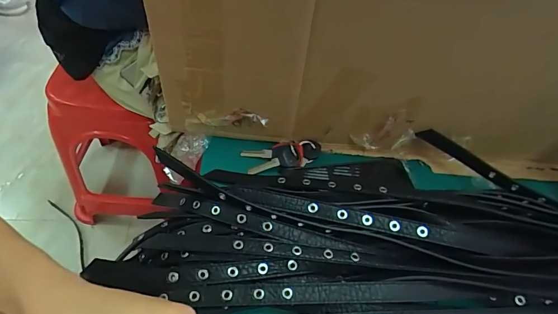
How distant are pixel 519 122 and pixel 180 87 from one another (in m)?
0.41

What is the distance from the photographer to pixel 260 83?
477 mm

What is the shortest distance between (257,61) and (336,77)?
10.7cm

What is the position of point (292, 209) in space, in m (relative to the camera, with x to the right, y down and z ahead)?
(0.015, 0.058, 0.389)

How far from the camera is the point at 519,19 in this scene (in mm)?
332

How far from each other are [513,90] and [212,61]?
0.34 metres

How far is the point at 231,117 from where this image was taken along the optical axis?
45.3cm

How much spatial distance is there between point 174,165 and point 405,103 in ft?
0.91

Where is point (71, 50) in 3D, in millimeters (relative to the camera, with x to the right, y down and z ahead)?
(-406, -209, 696)

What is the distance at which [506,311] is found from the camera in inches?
14.32

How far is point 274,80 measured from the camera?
0.47 metres

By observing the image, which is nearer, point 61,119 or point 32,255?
point 32,255

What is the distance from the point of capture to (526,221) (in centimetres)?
39.6

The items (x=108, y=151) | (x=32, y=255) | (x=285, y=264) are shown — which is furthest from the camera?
(x=108, y=151)

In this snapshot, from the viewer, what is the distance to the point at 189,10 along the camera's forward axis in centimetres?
34.5

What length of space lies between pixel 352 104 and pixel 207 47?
0.580 ft

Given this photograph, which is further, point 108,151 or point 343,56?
point 108,151

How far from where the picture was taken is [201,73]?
0.41 m

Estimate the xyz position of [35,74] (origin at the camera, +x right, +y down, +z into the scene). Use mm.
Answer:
(-1025, -350, 1498)

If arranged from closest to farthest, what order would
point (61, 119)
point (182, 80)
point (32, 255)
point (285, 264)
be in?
point (32, 255), point (285, 264), point (182, 80), point (61, 119)

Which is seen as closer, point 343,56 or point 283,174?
point 343,56

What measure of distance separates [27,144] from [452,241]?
1393 mm

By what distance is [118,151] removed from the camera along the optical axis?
129.3 cm
